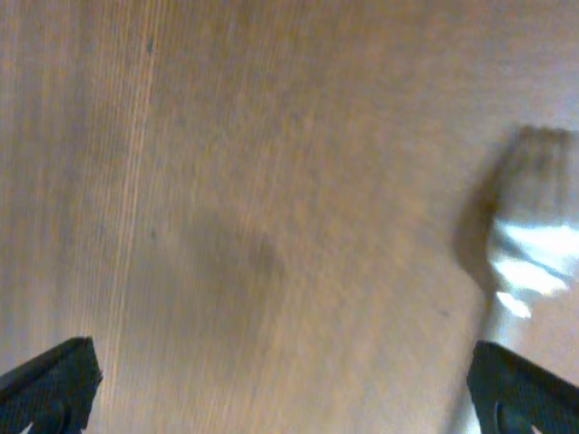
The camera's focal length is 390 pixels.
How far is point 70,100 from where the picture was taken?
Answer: 0.218 meters
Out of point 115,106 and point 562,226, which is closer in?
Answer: Point 562,226
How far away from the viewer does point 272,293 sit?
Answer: 0.206 meters
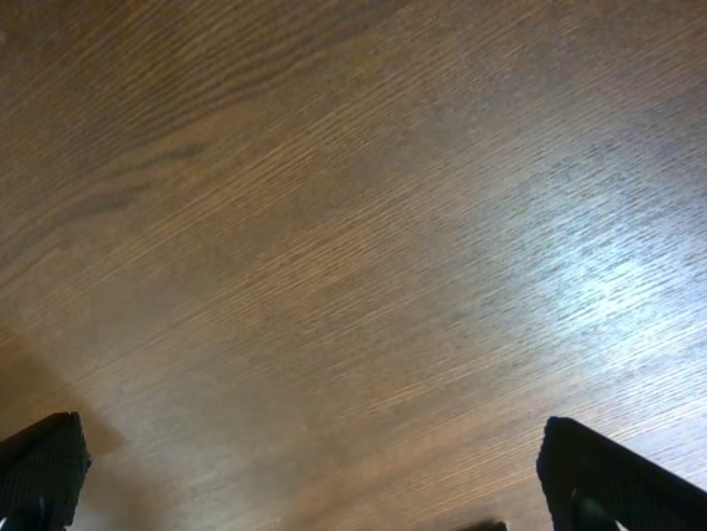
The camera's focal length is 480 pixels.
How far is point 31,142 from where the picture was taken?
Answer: 0.231 meters
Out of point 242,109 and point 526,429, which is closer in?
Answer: Point 242,109
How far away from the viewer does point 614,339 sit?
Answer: 0.283 meters
